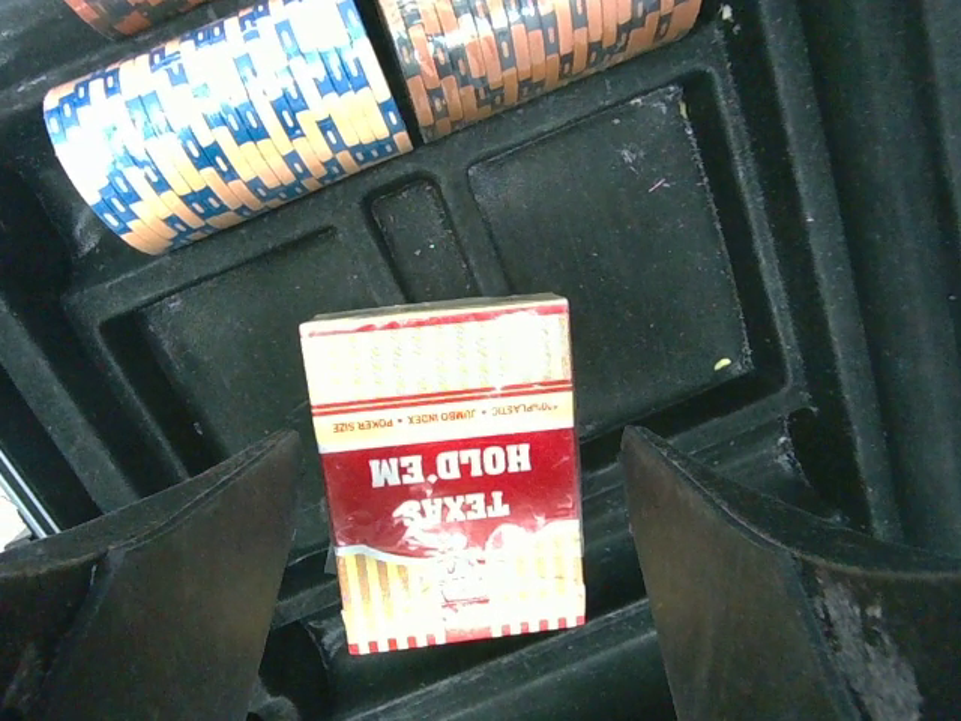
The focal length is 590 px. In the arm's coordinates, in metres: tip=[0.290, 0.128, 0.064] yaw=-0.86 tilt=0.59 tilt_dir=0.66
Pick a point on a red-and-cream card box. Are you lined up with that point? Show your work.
Red-and-cream card box: at (442, 401)
Where the gripper would land: (462, 441)
Error right in the picture ≈ -0.004 m
Error up in the picture ≈ 0.010 m
Picture right, in the arm's axes = (cos(yaw), sin(yaw)) = (cos(-0.86), sin(-0.86)) = (0.652, -0.758)
Picture up, in the arm's axes = (-sin(yaw), cos(yaw)) = (0.758, 0.652)
Move = error right × picture right + error up × picture up = -0.004 × (0.652, -0.758) + 0.010 × (0.758, 0.652) = (0.005, 0.010) m
Goal = tip + move = (0.290, 0.128) + (0.005, 0.010) = (0.295, 0.138) m
Distance to move = √(0.005² + 0.010²) = 0.011 m
Lined up (within 0.02 m)? 0.011 < 0.02, so yes
